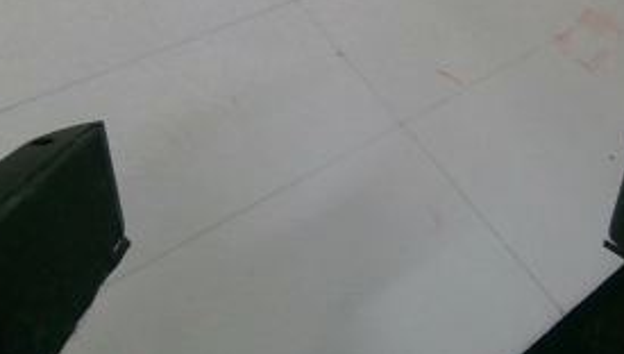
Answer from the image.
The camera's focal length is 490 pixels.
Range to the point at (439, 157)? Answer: 22.2 centimetres
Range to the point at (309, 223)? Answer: 19.9 centimetres
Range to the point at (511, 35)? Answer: 26.6 centimetres
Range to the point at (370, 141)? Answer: 22.2 centimetres
